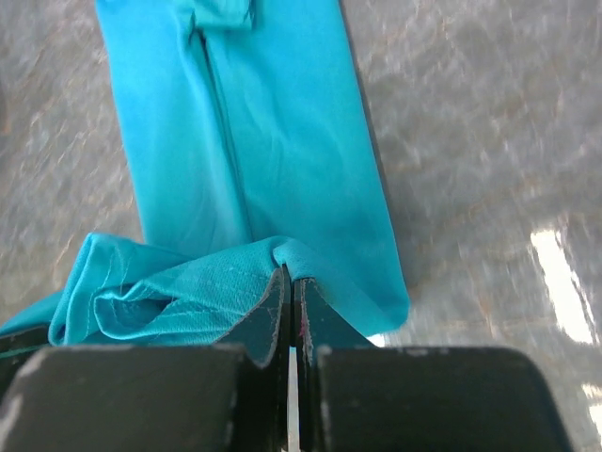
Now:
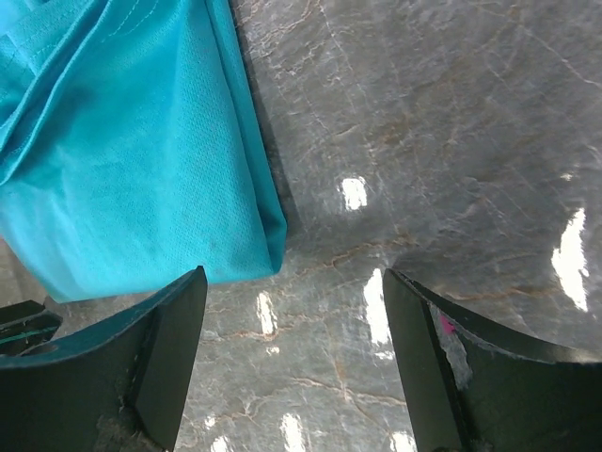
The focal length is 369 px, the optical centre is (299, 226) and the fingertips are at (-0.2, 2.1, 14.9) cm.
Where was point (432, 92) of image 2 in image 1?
[539, 75]
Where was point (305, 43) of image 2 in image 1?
[434, 58]
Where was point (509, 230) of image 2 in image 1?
out of view
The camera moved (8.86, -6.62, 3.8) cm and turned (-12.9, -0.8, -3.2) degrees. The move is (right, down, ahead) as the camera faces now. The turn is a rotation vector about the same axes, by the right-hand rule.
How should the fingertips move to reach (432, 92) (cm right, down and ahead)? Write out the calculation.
Same point in image 1: (539, 75)
Lens distortion: small
With the camera's turn undone = (539, 75) rotated by (12.9, 0.8, 3.2) degrees = (590, -19)
Disparity in x = 590 - 432 = 158 px
Pixels from centre = 590 - 299 = 291 px
Depth = (focal length × move right - pixels from centre × move ahead) / disparity = (369 × 8.86 - 291 × 3.8) / 158 = (3269.34 - 1105.8) / 158 = 2163.54 / 158 = 13.7 cm
Right of the camera = (x - centre x) × depth / focal length = (432 - 299) × 13.7 / 369 = 4.9 cm
Down from the camera = (y - centre y) × depth / focal length = (92 - 226) × 13.7 / 369 = -5.0 cm
Offset = (right, down, depth) - fingertips = (4.9, -5.0, 13.7) - (-0.2, 2.1, 14.9) = (5.1, -7.1, -1.2) cm
If I closed now, would that point be between the fingertips? no
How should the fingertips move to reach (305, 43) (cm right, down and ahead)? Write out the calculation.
Same point in image 1: (434, 58)
Lens distortion: small
With the camera's turn undone = (434, 58) rotated by (12.9, 0.8, 3.2) degrees = (473, -48)
Disparity in x = 473 - 305 = 168 px
Pixels from centre = 473 - 299 = 174 px
Depth = (focal length × move right - pixels from centre × move ahead) / disparity = (369 × 8.86 - 174 × 3.8) / 168 = (3269.34 - 661.2) / 168 = 2608.14 / 168 = 15.5 cm
Right of the camera = (x - centre x) × depth / focal length = (305 - 299) × 15.5 / 369 = 0.3 cm
Down from the camera = (y - centre y) × depth / focal length = (43 - 226) × 15.5 / 369 = -7.7 cm
Offset = (right, down, depth) - fingertips = (0.3, -7.7, 15.5) - (-0.2, 2.1, 14.9) = (0.5, -9.8, 0.6) cm
If I closed now, would that point be between the fingertips? no
